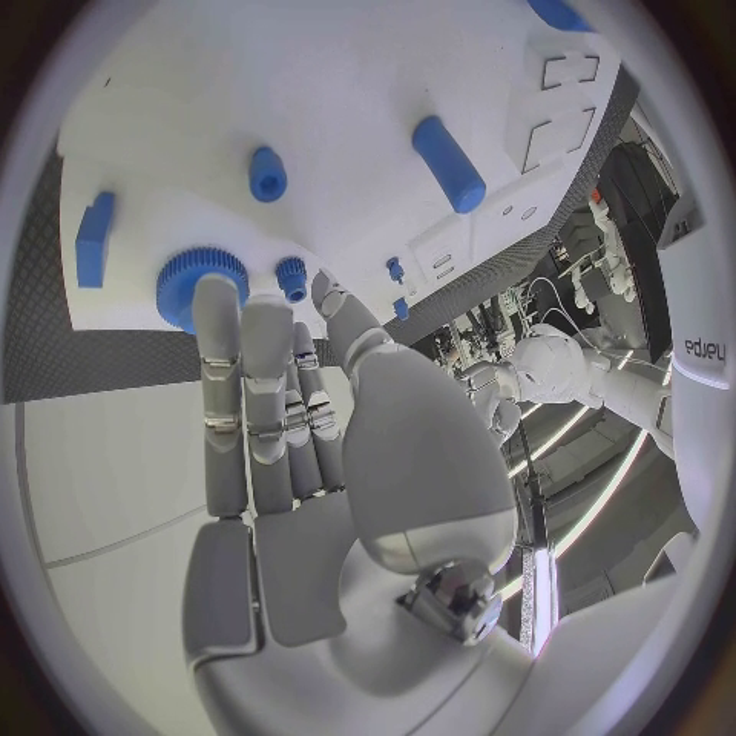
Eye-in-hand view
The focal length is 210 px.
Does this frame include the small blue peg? yes
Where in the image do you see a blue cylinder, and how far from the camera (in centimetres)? (448, 161), 6.5 cm
